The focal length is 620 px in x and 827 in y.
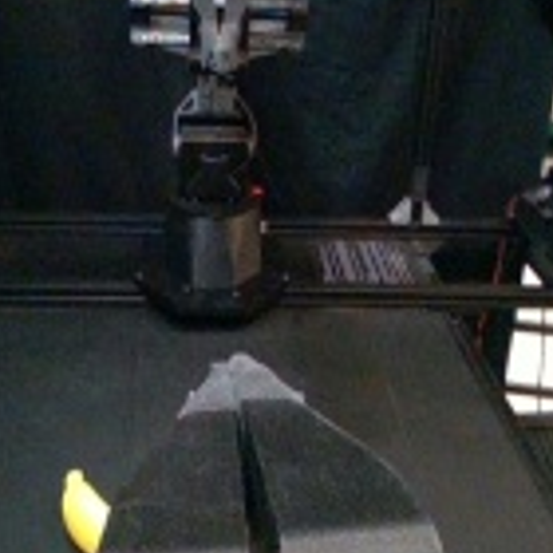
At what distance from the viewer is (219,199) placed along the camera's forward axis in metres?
0.777

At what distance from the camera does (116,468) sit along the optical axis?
56.4cm

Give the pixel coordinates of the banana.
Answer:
(84, 511)

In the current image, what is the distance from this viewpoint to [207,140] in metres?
0.745

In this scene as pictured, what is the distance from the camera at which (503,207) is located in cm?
111.8
